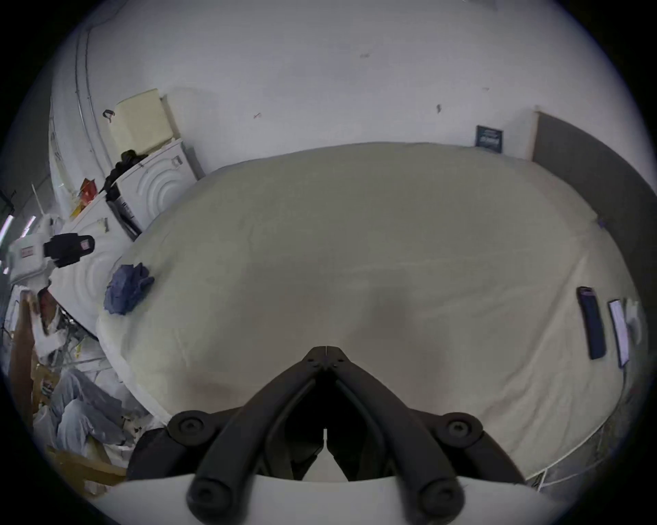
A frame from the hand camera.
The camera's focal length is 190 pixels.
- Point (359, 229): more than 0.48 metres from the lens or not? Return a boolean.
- false
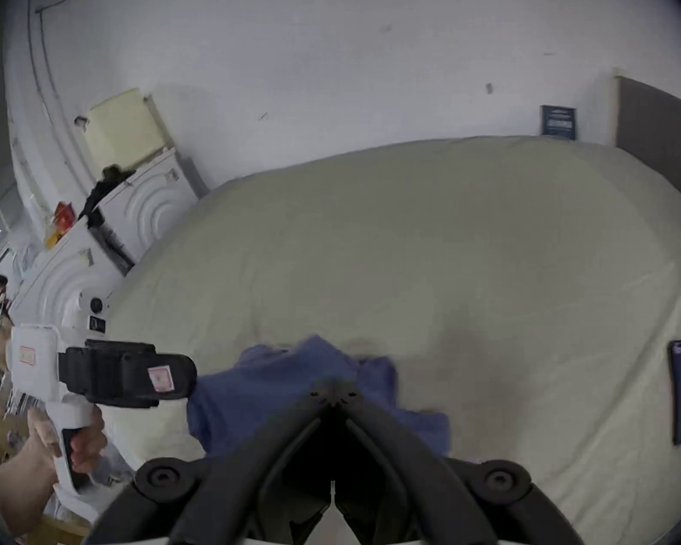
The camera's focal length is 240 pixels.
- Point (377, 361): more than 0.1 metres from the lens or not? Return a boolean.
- true
